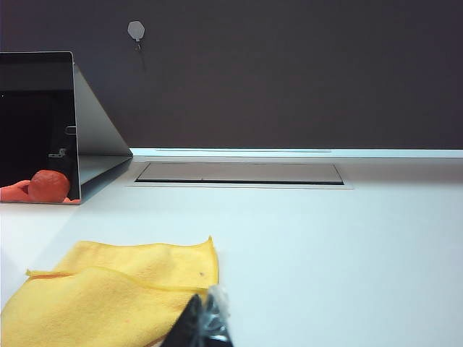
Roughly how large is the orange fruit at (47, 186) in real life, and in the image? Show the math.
Physical span: about 6.5 cm
Opposite edges: (29, 186), (69, 186)
Apparent span = 69 - 29 = 40 px
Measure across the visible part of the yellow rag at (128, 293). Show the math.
Physical span: about 18.2 cm
Opposite edges: (12, 296), (204, 292)
Apparent span = sqrt((204 - 12)^2 + (296 - 292)^2) = 192 px
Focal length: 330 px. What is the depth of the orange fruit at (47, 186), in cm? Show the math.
Depth = focal length * physical span / apparent span = 330 * 6.5 / 40 = 53.6 cm
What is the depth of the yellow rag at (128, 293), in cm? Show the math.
Depth = focal length * physical span / apparent span = 330 * 18.2 / 192 = 31.3 cm
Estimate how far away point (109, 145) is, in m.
0.673
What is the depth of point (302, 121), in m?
0.664
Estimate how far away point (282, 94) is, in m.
0.643
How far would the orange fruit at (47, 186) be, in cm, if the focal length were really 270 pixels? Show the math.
Depth = focal length * physical span / apparent span = 270 * 6.5 / 40 = 43.9 cm
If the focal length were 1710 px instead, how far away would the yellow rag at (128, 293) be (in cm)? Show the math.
Depth = focal length * physical span / apparent span = 1710 * 18.2 / 192 = 162.1 cm
